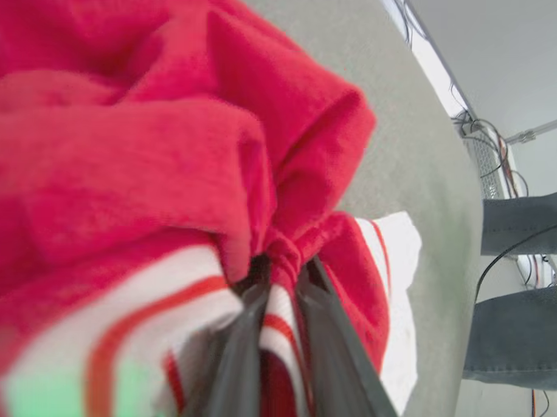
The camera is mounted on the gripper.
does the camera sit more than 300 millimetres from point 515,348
Yes.

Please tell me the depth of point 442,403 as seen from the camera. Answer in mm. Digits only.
225

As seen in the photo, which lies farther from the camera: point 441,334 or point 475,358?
point 475,358

